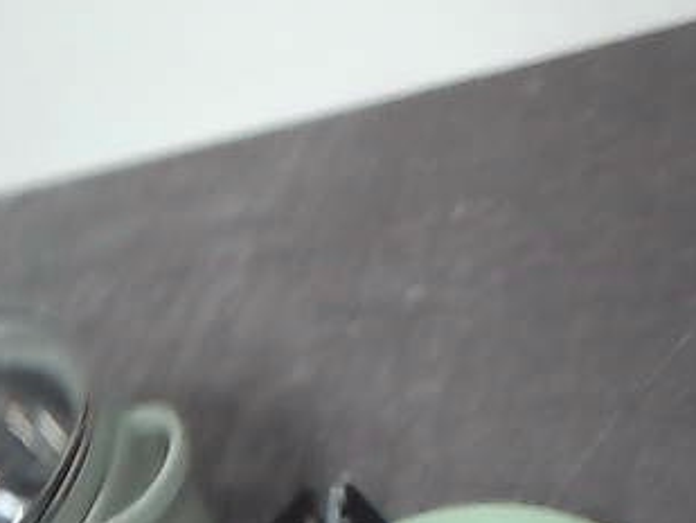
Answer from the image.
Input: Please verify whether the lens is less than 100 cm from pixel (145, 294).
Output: Yes
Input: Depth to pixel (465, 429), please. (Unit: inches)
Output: ~20.5 in
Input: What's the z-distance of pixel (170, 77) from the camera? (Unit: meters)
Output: ~0.905 m
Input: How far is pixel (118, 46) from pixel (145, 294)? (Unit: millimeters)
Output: ~258 mm
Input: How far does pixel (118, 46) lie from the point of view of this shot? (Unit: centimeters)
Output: ~89.7 cm
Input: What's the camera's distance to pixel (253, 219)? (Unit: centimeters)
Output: ~78.7 cm
